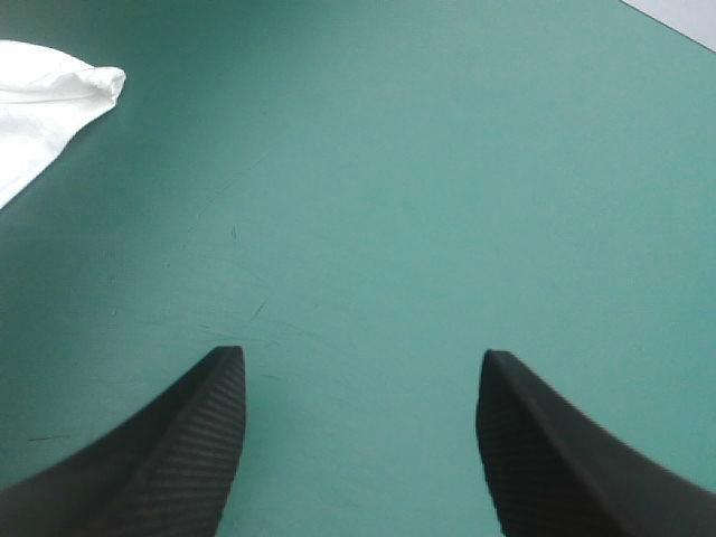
Looking at the image, does the T-shirt near x=45, y=101 sit to the right of the end effector?

No

Ignoring left-right and up-down, how far ahead of the fingers along the gripper's axis is the T-shirt near x=45, y=101, in m? Leave out the unit.

0.269

